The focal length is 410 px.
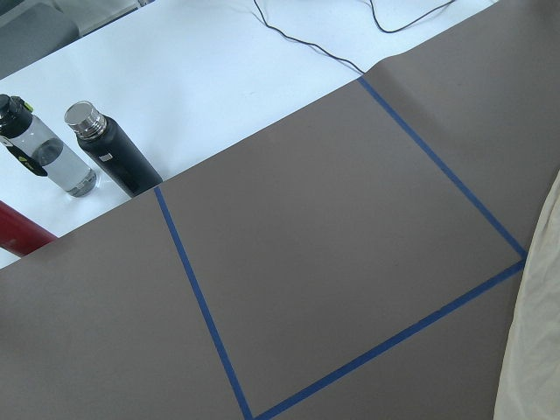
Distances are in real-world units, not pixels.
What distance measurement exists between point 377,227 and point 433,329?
0.501 ft

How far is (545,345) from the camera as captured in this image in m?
0.47

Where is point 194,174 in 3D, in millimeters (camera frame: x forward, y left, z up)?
(684, 144, 64)

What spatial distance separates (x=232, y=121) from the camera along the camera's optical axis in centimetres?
86.5

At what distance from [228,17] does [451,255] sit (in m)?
0.83

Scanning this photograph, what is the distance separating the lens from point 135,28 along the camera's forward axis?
3.577 feet

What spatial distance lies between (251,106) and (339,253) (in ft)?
1.45

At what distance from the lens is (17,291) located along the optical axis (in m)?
0.64

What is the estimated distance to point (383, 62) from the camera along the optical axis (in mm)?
722

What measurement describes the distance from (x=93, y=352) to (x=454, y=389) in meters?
0.47

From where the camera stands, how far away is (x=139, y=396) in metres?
0.53

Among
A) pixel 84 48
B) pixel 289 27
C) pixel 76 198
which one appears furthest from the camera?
pixel 84 48

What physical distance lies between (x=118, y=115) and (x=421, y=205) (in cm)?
71.4

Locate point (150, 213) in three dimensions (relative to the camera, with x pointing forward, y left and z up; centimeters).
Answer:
(66.3, 21.1, -0.1)

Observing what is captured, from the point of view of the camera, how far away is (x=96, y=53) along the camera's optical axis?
106.9cm

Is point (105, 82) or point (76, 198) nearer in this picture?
point (76, 198)

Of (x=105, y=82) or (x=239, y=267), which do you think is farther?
(x=105, y=82)

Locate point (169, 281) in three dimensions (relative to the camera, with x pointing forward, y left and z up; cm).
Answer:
(59.9, 16.3, -10.1)

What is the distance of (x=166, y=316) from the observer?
573 millimetres

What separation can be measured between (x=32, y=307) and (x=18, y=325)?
31mm

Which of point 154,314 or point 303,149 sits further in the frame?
point 303,149

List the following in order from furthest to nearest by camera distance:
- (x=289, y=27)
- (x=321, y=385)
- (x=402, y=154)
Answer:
(x=289, y=27), (x=402, y=154), (x=321, y=385)

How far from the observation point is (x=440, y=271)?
0.53 meters
